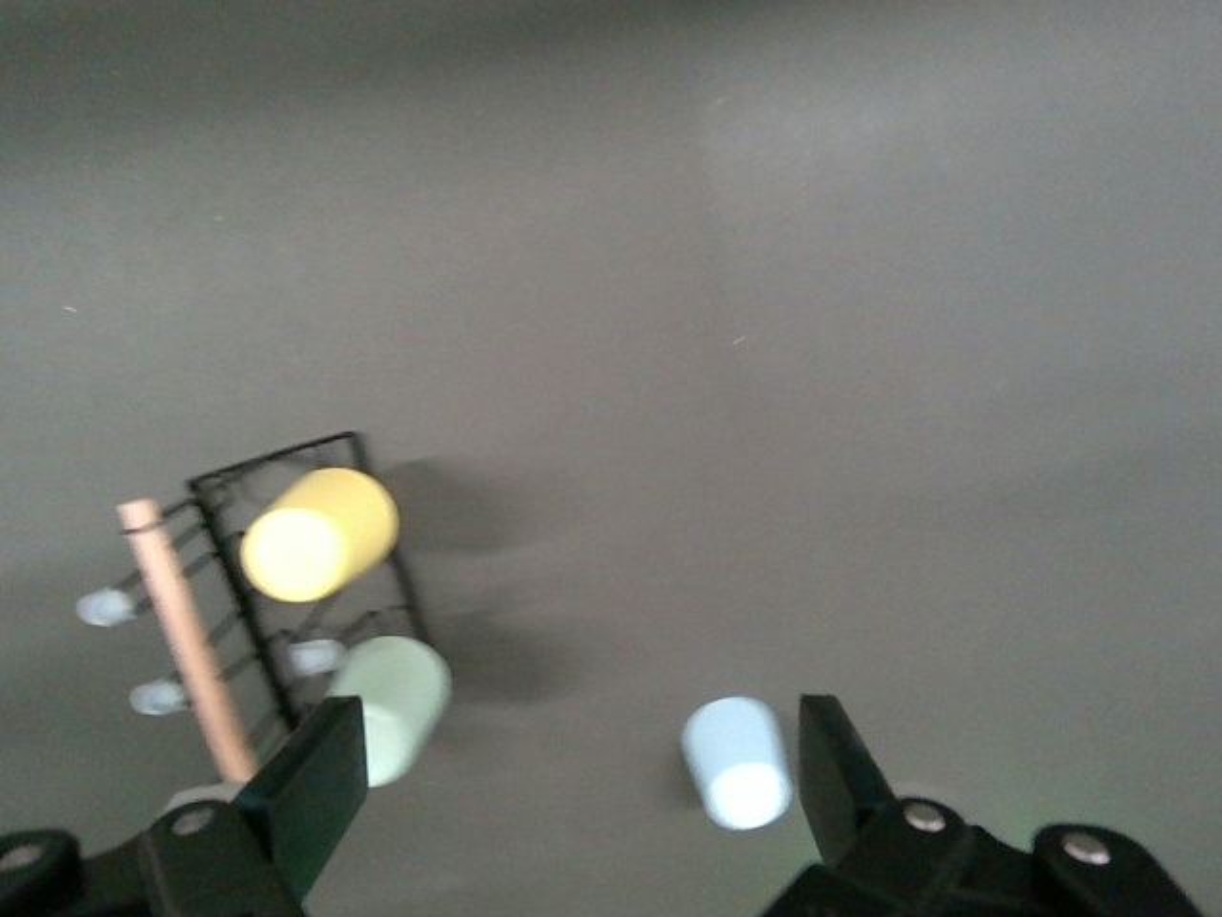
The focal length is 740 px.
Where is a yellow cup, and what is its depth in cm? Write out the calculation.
Position in the image: (329, 530)
Opposite edges: (286, 492), (351, 579)
Size in the image = √((351 - 286)² + (579 - 492)²) = 109 px
Actual size ≈ 6.9 cm
Depth = focal length · actual size / size in the image = 740 · 6.9 / 109 = 46.8 cm
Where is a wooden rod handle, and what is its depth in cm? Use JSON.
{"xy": [155, 553], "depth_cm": 40.2}
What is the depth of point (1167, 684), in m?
0.656
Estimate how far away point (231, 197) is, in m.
0.524
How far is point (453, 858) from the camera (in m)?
0.654
